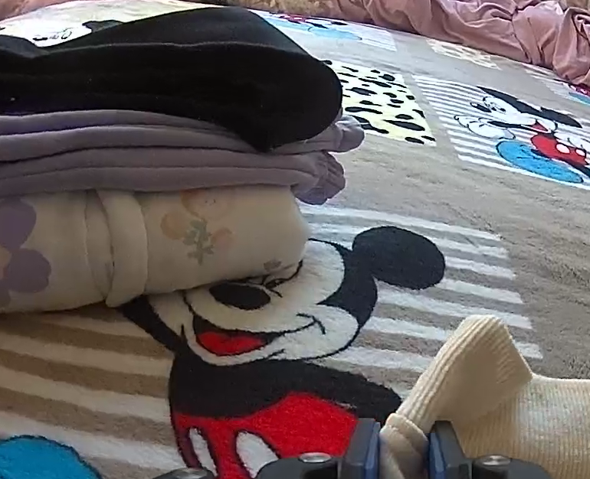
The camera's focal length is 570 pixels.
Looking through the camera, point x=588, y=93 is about one hundred six centimetres away.
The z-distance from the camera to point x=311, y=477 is ten centimetres.
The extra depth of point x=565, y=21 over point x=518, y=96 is thirty-two centimetres.
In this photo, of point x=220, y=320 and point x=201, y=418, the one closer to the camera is point x=201, y=418.
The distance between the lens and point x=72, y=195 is twenty-four centimetres.
